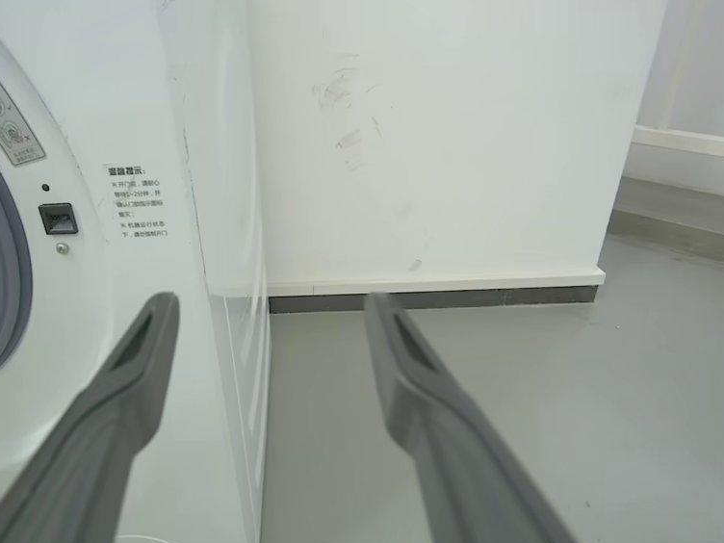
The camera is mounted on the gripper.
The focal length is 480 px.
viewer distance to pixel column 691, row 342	100.6 centimetres.
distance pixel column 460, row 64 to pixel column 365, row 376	55.6 centimetres.
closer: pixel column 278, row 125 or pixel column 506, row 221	Pixel column 278, row 125.
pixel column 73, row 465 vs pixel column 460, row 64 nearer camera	Pixel column 73, row 465.
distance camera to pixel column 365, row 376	88.6 centimetres.
